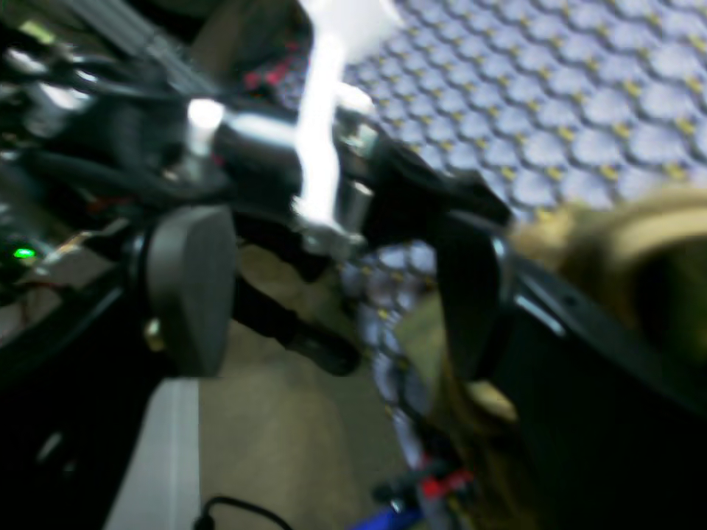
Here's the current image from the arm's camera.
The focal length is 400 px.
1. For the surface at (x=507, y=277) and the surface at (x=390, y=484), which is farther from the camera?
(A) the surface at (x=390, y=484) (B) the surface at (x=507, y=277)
(A)
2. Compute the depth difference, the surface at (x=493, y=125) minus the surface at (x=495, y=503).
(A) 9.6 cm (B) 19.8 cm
(A)
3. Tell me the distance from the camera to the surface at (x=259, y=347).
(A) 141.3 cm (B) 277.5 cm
(A)
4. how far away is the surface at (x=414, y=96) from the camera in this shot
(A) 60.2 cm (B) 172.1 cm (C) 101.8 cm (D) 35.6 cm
(D)
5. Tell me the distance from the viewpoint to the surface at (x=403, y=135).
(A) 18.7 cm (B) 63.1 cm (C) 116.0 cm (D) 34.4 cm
(D)
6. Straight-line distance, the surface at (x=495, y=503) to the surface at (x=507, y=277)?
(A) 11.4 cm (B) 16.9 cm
(B)
